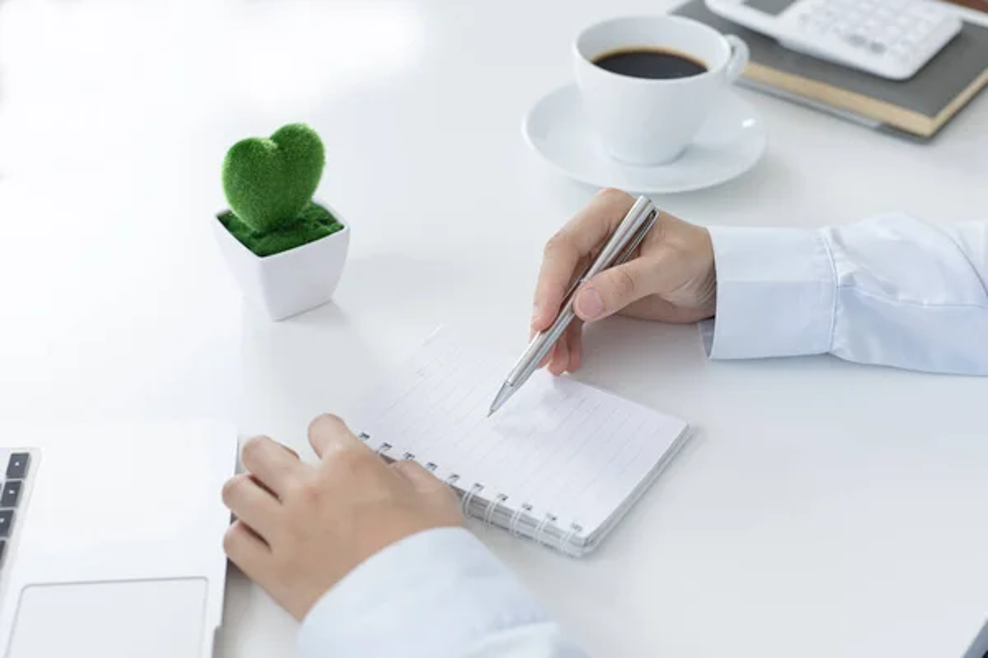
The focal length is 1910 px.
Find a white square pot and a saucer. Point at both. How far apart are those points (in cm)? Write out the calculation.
White square pot: pixel (287, 270), depth ~ 97.8 cm
Saucer: pixel (680, 175), depth ~ 110.6 cm
Offset across the image ~ 22.3 cm
Depth offset = 110.6 - 97.8 = 12.8 cm
Straight-line distance = sqrt(offset across the image**2 + depth offset**2) = sqrt(22.3**2 + 12.8**2) = 25.7 cm
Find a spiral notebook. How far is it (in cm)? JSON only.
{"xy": [522, 443], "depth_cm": 91.6}
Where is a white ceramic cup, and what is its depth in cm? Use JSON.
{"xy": [652, 101], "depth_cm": 107.2}
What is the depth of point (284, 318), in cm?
100.0
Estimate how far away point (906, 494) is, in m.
0.90
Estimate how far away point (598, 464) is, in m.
0.91
